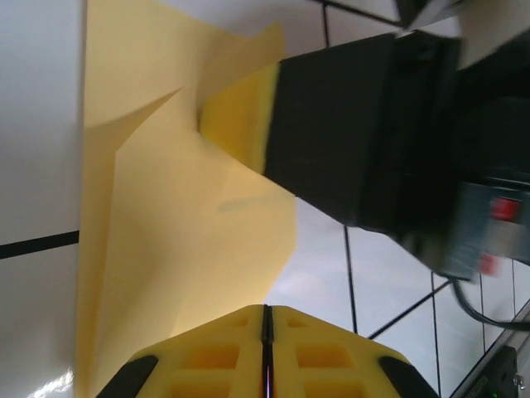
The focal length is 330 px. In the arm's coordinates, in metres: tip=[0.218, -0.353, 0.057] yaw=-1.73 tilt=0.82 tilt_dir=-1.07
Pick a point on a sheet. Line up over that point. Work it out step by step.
Sheet: at (183, 232)
Where the gripper would land: (191, 288)
Gap right in the image ≈ -0.004 m
Gap up in the image ≈ 0.023 m
Image right, in the arm's axes = (cos(yaw), sin(yaw)) = (cos(-1.73), sin(-1.73)) = (-0.159, -0.987)
Image up, in the arm's axes = (-sin(yaw), cos(yaw)) = (0.987, -0.159)
Move = gap right × image right + gap up × image up = -0.004 × (-0.159, -0.987) + 0.023 × (0.987, -0.159) = (0.023, 0.000) m
Goal = tip + move = (0.218, -0.353) + (0.023, 0.000) = (0.241, -0.353) m
Distance to move = √(0.023² + 0.000²) = 0.023 m
Already lined up (within 0.02 m)? 0.023 ≥ 0.02, so no
